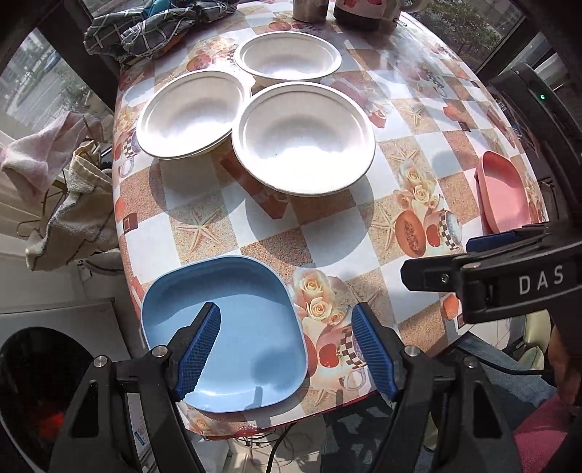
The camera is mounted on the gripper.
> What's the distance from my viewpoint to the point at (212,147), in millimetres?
185
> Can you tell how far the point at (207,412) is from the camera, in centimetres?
19
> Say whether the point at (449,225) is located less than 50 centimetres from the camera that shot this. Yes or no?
Yes
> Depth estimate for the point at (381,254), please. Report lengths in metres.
0.22
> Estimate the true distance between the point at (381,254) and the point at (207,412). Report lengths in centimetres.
26
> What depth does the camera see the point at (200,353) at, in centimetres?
9
